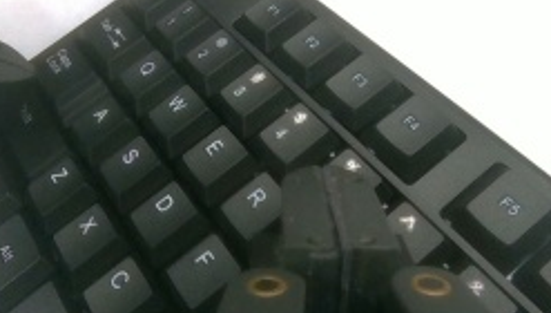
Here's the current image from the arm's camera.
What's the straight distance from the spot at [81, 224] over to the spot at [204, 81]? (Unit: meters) 0.051 meters
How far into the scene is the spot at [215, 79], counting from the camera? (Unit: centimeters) 13.8 centimeters
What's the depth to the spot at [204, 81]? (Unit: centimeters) 13.8 centimeters
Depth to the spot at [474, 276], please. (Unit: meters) 0.096 meters
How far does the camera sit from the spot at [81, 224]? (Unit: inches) 4.9 inches
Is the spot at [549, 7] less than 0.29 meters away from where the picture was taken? yes
